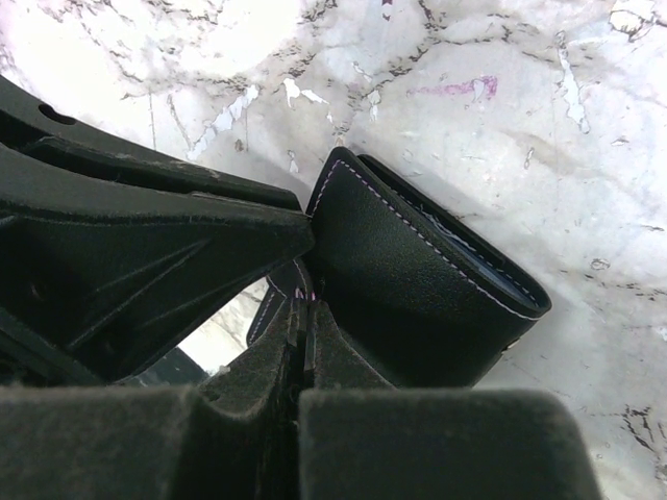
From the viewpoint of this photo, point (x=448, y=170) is 13 cm away.
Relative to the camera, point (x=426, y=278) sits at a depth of 13 cm.
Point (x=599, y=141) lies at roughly 11 cm from the camera.
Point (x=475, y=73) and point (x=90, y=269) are 11 cm apart.
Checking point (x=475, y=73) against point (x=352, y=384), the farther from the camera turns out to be point (x=475, y=73).
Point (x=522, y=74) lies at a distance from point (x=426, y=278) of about 6 cm.
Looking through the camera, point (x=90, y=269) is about 12 cm away.
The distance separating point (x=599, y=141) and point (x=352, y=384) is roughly 8 cm.
